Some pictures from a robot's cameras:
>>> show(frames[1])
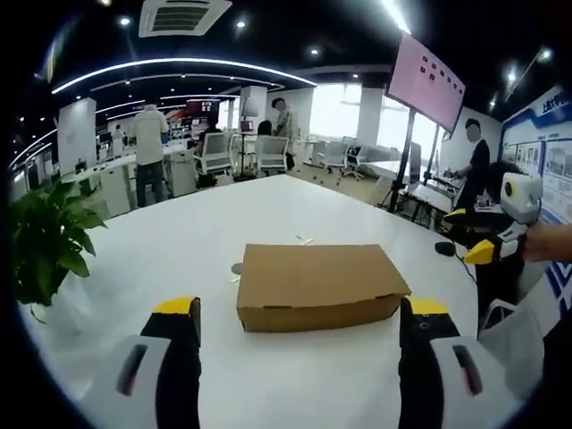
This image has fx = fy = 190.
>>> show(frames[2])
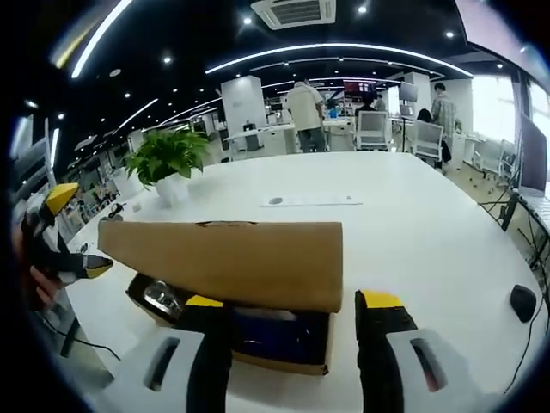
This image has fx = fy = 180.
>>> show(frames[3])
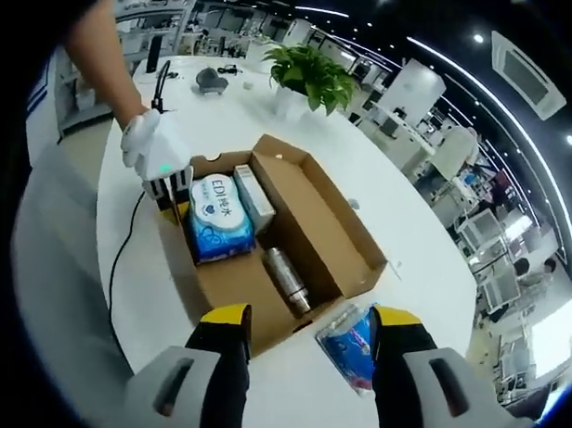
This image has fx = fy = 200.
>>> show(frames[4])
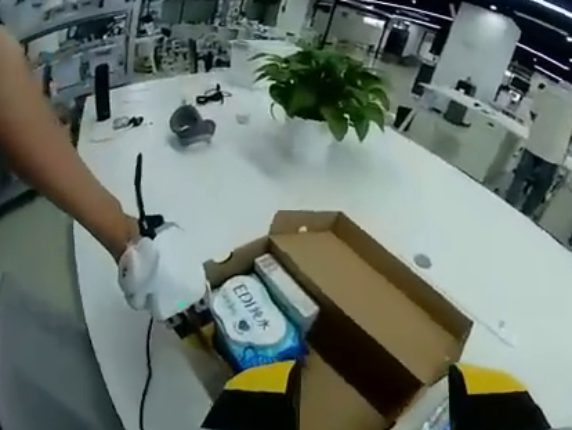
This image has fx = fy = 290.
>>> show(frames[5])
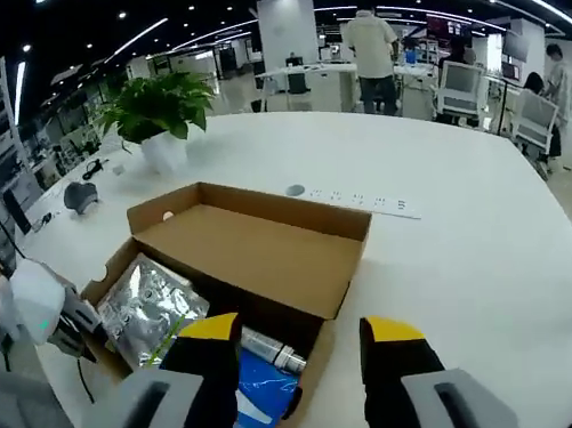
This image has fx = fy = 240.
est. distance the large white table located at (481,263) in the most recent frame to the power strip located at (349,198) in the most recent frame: 269 mm
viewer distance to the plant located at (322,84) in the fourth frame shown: 667 mm
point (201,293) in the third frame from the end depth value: 249 mm
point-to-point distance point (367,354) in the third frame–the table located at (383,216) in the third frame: 432 mm
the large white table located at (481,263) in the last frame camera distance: 272 mm
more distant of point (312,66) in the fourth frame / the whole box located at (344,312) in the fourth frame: point (312,66) in the fourth frame
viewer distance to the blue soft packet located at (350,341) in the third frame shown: 227 mm
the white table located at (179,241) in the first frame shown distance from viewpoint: 480 mm
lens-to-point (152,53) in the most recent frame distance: 4724 mm
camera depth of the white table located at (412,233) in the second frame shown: 324 mm
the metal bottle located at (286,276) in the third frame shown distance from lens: 287 mm
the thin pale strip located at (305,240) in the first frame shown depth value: 560 mm
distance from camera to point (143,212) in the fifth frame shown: 310 mm
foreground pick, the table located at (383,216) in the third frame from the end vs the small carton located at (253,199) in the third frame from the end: the small carton
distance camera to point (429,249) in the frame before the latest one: 568 mm
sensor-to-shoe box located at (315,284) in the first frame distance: 285 mm
